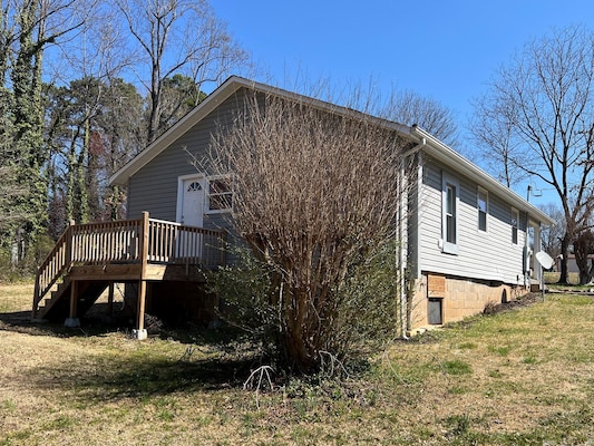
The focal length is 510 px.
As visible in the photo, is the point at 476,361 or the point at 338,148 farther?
the point at 476,361

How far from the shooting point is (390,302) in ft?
19.2

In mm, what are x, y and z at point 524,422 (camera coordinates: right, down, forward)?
(1989, 1740, 4370)

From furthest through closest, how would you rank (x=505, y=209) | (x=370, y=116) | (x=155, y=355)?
(x=505, y=209) → (x=155, y=355) → (x=370, y=116)

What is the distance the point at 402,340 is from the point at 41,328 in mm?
7082

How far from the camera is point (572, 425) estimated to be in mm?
4212

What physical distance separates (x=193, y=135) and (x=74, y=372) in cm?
685

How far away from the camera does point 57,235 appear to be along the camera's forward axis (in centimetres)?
3013

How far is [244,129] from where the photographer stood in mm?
6523

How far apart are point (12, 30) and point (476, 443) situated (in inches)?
937

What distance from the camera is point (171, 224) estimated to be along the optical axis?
391 inches

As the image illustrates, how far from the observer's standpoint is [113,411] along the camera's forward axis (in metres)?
5.04

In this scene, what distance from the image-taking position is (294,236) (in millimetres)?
5198

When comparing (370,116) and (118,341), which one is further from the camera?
(118,341)

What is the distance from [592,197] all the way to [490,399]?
74.7 ft

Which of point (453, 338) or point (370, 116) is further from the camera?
point (453, 338)

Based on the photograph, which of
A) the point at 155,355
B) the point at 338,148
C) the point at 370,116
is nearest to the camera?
the point at 338,148

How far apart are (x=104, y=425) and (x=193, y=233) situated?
6.03 metres

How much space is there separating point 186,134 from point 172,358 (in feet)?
20.6

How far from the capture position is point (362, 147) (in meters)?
5.60

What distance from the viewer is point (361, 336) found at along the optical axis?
5.52 meters

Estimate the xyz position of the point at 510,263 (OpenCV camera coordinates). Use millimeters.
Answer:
(6627, 1261, 15614)

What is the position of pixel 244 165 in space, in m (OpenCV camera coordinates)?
(-0.57, -0.63, 5.57)
